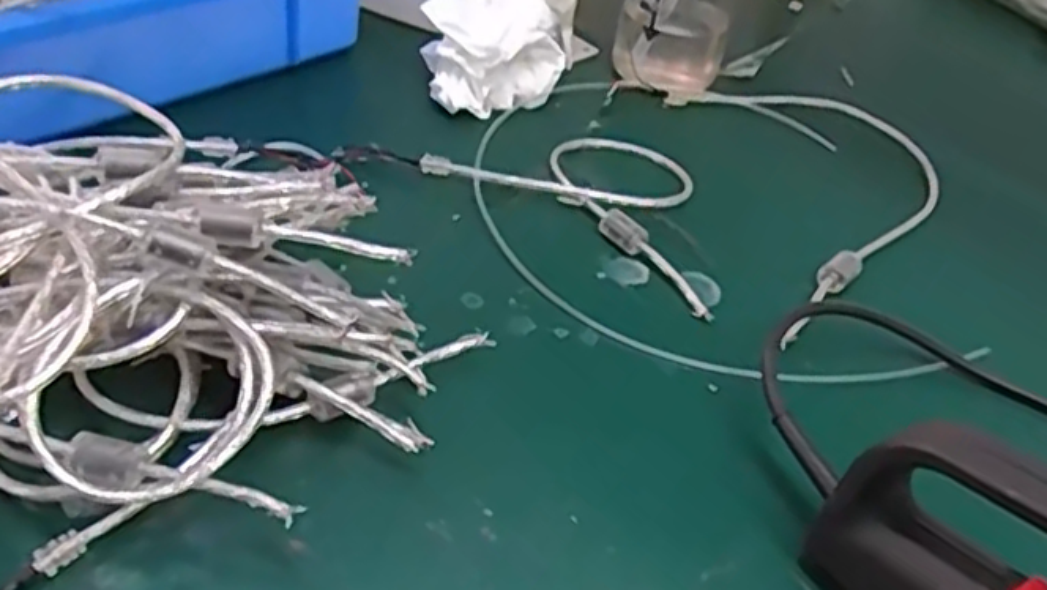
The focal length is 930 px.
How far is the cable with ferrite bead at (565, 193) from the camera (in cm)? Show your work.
Edges: (332, 153), (713, 319)
True size ≈ 24.6 cm
Apparent size = √((713 − 332)² + (319 − 153)²) = 416 px
Depth = focal length × true size / apparent size = 930 × 24.6 / 416 = 55.0 cm
